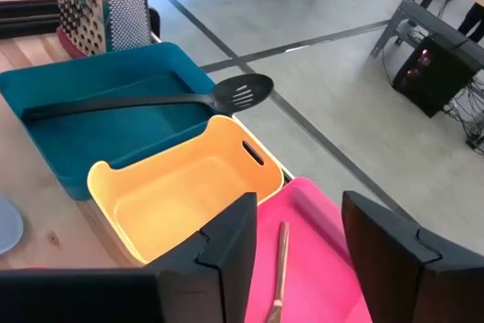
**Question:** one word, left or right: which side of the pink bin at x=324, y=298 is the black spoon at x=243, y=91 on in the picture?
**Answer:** left

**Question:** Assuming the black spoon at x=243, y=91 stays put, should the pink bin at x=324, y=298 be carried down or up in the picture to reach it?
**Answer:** up

